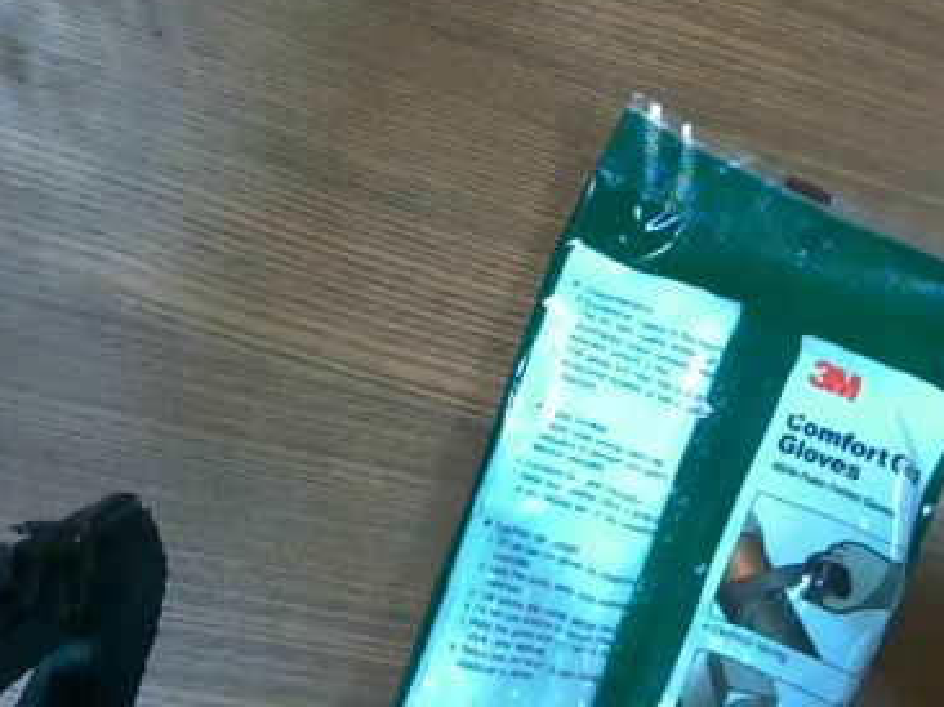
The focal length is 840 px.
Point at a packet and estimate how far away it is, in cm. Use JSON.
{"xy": [731, 455], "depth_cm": 23.5}
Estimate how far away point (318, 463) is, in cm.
22.6
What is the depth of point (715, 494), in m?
0.235
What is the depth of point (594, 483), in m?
0.228
